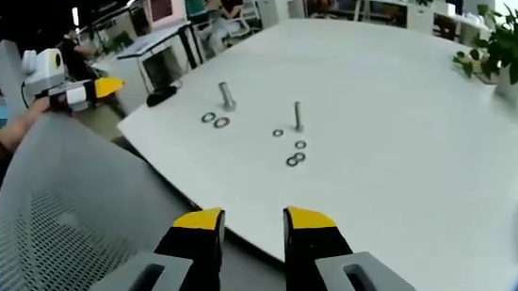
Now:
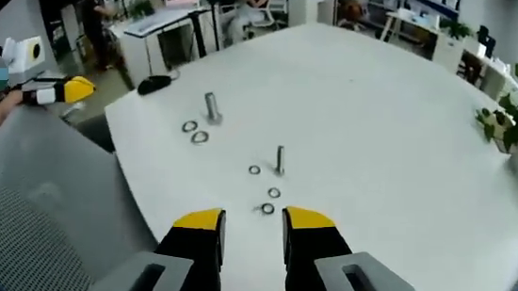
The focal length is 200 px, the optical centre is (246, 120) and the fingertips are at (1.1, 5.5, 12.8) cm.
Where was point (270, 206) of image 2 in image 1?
[301, 154]
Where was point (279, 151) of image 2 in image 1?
[296, 107]
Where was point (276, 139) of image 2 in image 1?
[291, 102]
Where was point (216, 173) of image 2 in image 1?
[245, 144]
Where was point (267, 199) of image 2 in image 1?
[294, 151]
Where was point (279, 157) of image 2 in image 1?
[297, 114]
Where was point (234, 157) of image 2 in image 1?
[256, 130]
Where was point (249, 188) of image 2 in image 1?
[275, 148]
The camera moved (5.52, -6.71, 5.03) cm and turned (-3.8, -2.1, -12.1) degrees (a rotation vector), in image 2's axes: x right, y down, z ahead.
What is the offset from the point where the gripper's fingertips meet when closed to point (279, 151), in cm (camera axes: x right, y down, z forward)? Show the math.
Match in image 1: (296, 107)
Lens distortion: small
Without the rotation = (296, 107) rotated by (3.8, 2.1, 12.1) degrees = (307, 105)
Disparity in y = 105 - 151 = -46 px
Pixels from centre = 105 - 120 = -15 px
Depth = (focal length * move down - pixels from centre * move ahead) / disparity = (200 * (-6.71) - (-15) * 5.03) / (-46) = (-1342 - (-75.45)) / (-46) = -1266.55 / (-46) = 27.5 cm
Right of the camera = (x - centre x) * depth / focal length = (279 - 246) * 27.5 / 200 = 4.5 cm
Down from the camera = (y - centre y) * depth / focal length = (151 - 120) * 27.5 / 200 = 4.3 cm
Offset = (right, down, depth) - fingertips = (4.5, 4.3, 27.5) - (1.1, 5.5, 12.8) = (3.4, -1.2, 14.7) cm
Between the fingers? no
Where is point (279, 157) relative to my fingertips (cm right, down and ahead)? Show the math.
Match in image 1: (297, 114)
Lens distortion: small
Without the rotation = (297, 114) rotated by (3.8, 2.1, 12.1) degrees = (306, 112)
Disparity in y = 112 - 157 = -45 px
Pixels from centre = 112 - 120 = -8 px
Depth = (focal length * move down - pixels from centre * move ahead) / disparity = (200 * (-6.71) - (-8) * 5.03) / (-45) = (-1342 - (-40.24)) / (-45) = -1301.76 / (-45) = 28.9 cm
Right of the camera = (x - centre x) * depth / focal length = (279 - 246) * 28.9 / 200 = 4.8 cm
Down from the camera = (y - centre y) * depth / focal length = (157 - 120) * 28.9 / 200 = 5.3 cm
Offset = (right, down, depth) - fingertips = (4.8, 5.3, 28.9) - (1.1, 5.5, 12.8) = (3.7, -0.2, 16.1) cm
Between the fingers? no
